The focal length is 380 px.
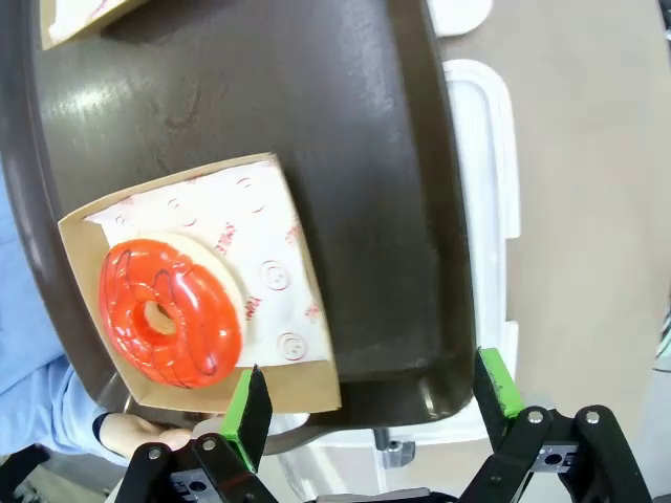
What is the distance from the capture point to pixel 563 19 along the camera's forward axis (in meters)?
0.314

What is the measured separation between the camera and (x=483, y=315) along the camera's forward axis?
42.1 cm

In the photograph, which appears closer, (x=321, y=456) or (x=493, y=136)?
(x=493, y=136)

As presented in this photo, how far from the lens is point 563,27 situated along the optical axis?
31.8cm

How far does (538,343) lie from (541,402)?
10.5 cm

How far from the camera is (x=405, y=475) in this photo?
0.502m

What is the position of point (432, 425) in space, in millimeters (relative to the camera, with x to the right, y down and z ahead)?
(137, 218, 454)

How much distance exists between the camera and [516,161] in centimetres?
36.7

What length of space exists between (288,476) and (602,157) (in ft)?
1.987

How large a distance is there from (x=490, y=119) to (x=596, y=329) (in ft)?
1.037

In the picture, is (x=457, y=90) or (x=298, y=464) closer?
(x=457, y=90)

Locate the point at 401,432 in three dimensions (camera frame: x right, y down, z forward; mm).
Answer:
(96, 226, 458)

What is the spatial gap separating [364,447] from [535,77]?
1.673 ft

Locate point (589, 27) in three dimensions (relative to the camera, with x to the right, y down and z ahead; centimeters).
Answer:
(31.0, -27.5, 31.2)

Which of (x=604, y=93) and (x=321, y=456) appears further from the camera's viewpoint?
(x=321, y=456)

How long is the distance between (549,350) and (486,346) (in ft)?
0.324

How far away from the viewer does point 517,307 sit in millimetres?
418

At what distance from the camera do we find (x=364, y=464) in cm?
48.9

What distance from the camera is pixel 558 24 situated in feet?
1.041

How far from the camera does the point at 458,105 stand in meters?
0.355

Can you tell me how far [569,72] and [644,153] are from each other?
0.483ft
